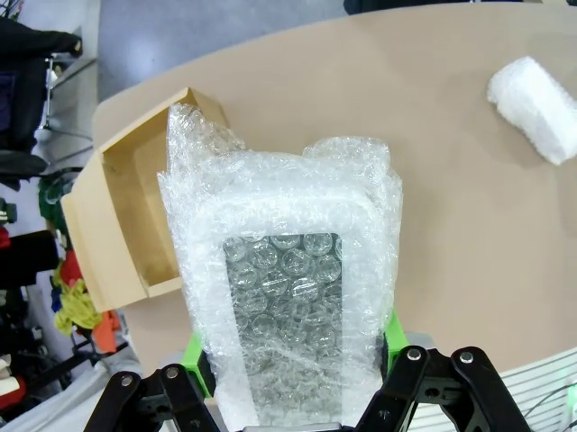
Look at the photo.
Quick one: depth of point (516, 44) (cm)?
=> 36.9 centimeters.
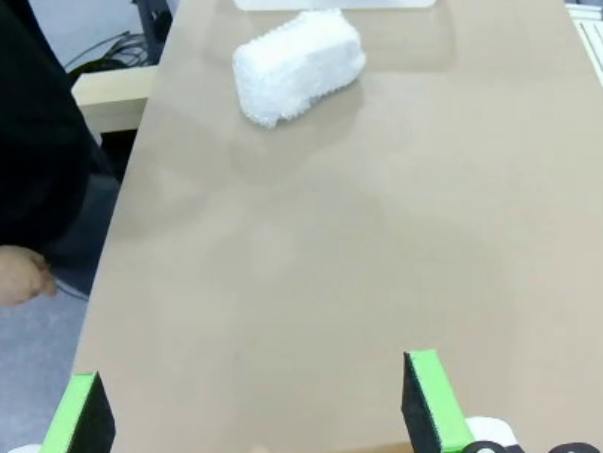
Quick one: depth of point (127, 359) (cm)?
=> 48.5 centimeters.
